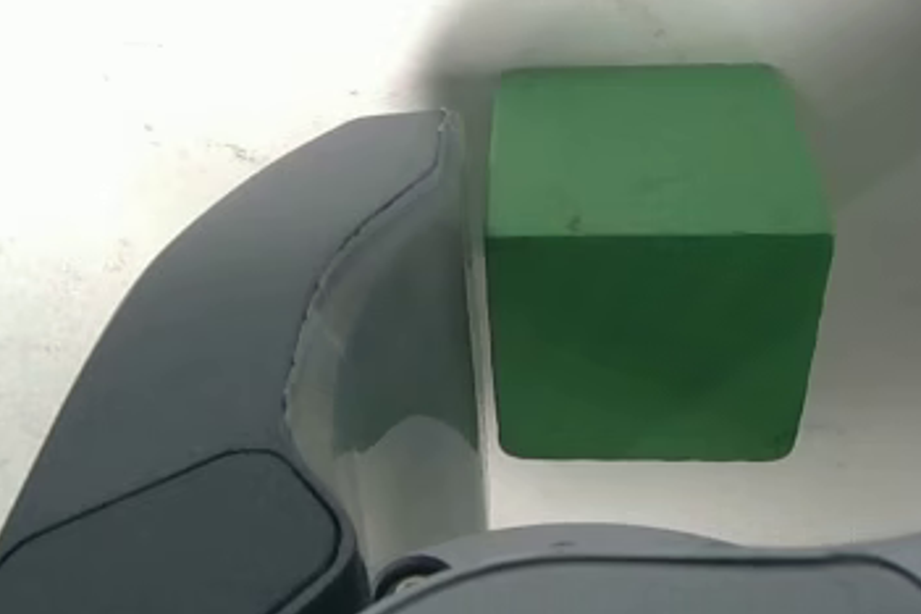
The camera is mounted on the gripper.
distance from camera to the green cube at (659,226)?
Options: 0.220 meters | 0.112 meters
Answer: 0.112 meters
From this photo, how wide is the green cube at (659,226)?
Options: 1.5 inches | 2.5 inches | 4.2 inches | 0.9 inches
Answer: 1.5 inches
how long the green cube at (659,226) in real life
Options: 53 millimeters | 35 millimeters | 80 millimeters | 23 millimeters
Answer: 53 millimeters
